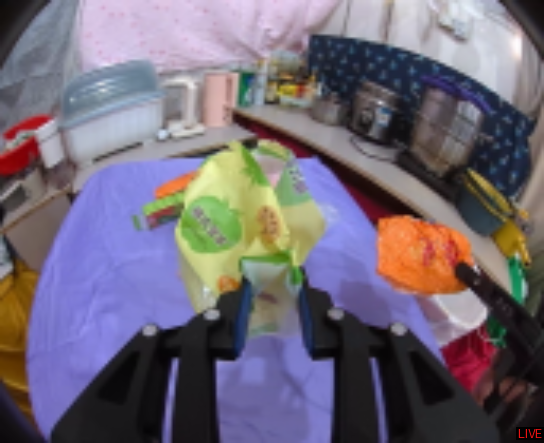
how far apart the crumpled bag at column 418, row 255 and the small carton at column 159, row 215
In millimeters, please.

Roughly 370 millimetres

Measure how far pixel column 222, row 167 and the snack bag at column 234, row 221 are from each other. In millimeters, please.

Roughly 41 millimetres

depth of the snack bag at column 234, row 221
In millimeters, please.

Roughly 126 millimetres

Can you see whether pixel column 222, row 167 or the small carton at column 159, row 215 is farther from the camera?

The small carton at column 159, row 215

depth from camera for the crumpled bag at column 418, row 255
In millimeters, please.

Roughly 185 millimetres

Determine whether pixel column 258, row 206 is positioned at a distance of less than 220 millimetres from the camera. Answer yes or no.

Yes

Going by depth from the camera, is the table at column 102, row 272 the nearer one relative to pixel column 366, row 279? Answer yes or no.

Yes

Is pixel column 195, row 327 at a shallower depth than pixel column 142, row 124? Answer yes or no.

Yes

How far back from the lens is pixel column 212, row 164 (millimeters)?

Roughly 138 millimetres

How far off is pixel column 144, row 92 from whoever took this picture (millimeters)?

Roughly 504 millimetres

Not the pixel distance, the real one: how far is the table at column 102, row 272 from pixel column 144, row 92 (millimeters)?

Roughly 600 millimetres

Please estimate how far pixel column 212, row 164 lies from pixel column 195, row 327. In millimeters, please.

Roughly 107 millimetres

